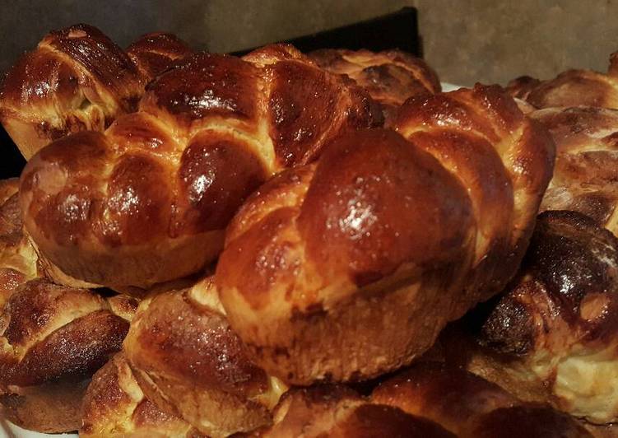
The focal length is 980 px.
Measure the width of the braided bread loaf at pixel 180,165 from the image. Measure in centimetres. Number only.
9.1
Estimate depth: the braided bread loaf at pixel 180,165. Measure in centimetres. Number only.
53.7
